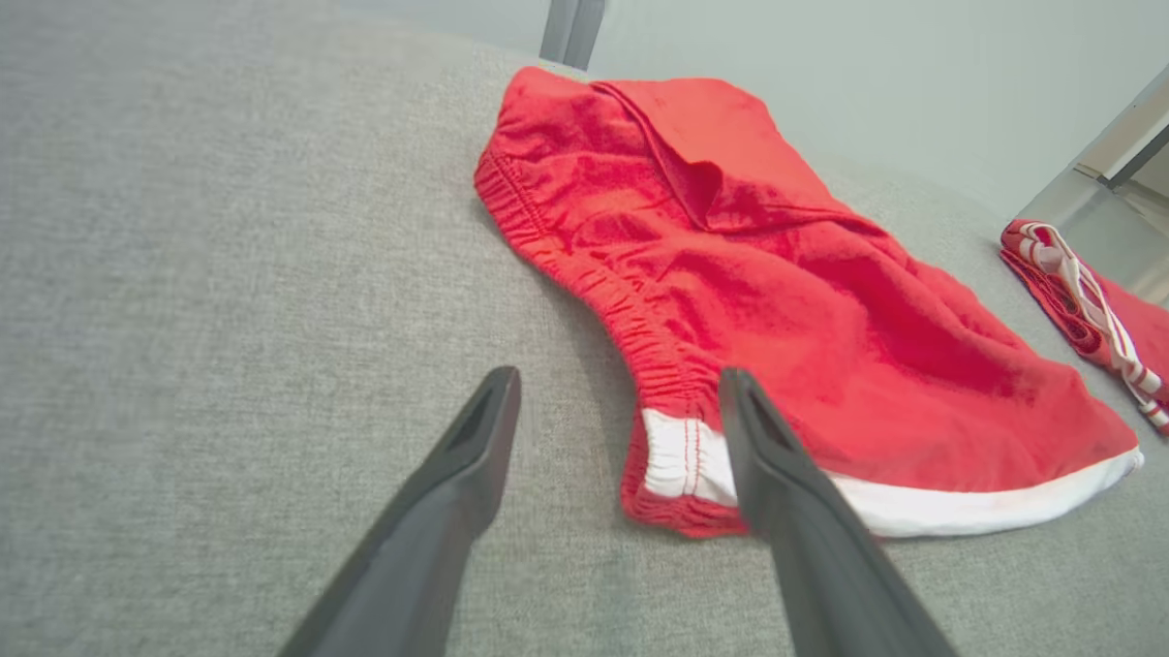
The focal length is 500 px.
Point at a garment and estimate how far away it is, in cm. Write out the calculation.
Pixel: (771, 280)
Edge pixels: (492, 135), (957, 533)
Size in the image = √((957 − 492)² + (533 − 135)²) = 612 px
Physical size ≈ 24.4 cm
Depth = focal length × physical size / size in the image = 500 × 24.4 / 612 = 19.9 cm
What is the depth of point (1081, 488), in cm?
22.9
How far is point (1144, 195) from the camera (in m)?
2.87
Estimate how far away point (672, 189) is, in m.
0.21
